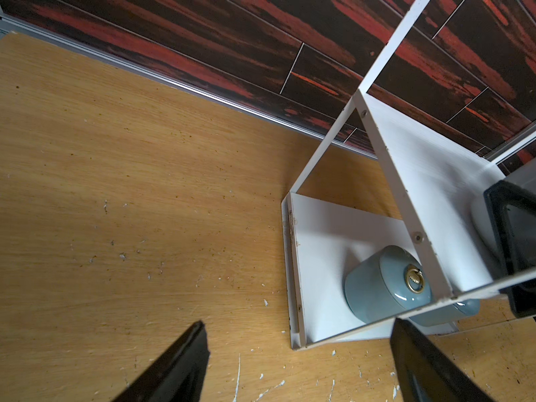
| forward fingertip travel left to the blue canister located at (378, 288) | 120 mm |
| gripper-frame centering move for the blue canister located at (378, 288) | right: 90 mm; down: 103 mm |
